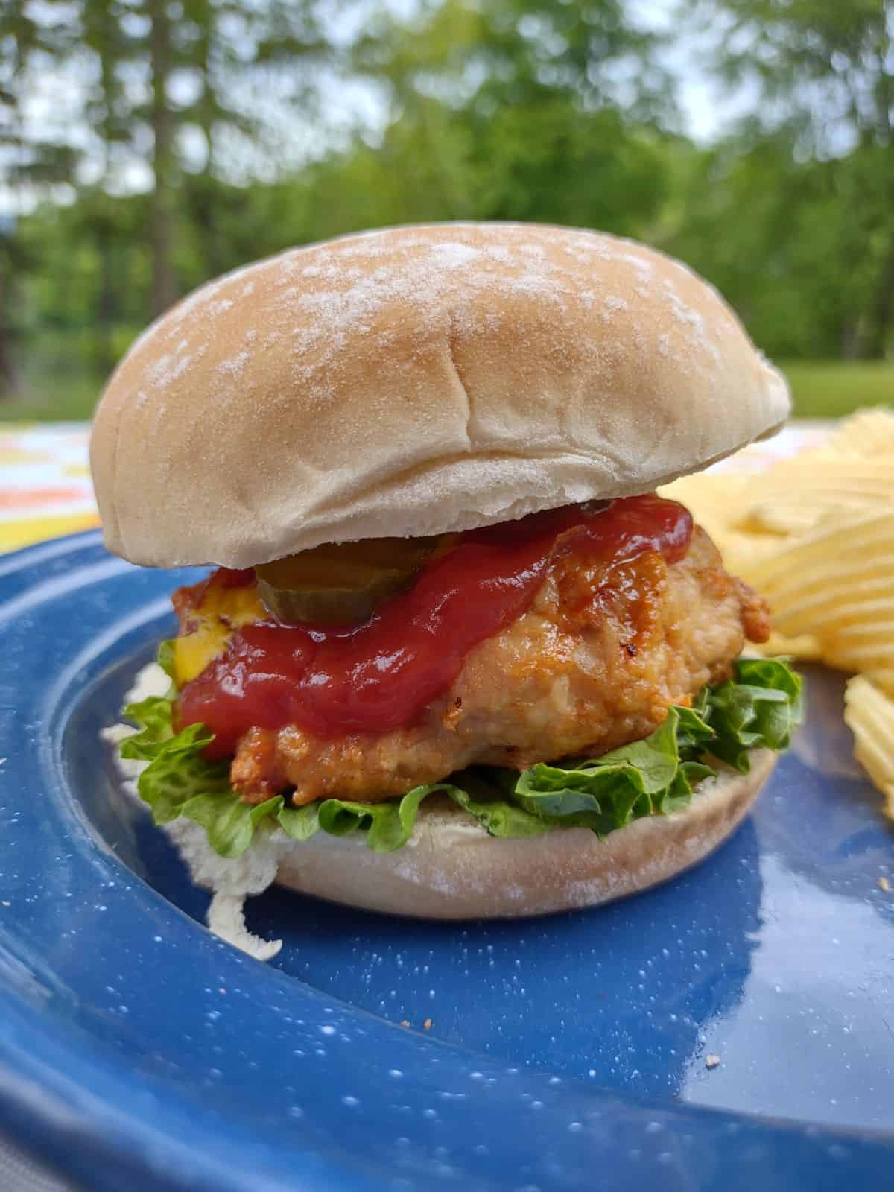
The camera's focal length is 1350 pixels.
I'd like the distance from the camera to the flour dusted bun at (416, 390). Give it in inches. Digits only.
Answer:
7.4
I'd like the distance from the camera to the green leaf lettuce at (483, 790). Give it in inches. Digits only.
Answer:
8.3
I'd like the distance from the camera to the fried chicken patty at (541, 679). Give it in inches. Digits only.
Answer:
7.9
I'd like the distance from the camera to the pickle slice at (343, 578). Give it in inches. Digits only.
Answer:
8.3
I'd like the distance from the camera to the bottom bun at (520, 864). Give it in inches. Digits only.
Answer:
8.0
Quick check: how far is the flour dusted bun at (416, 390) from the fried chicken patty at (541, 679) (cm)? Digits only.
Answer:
4.7
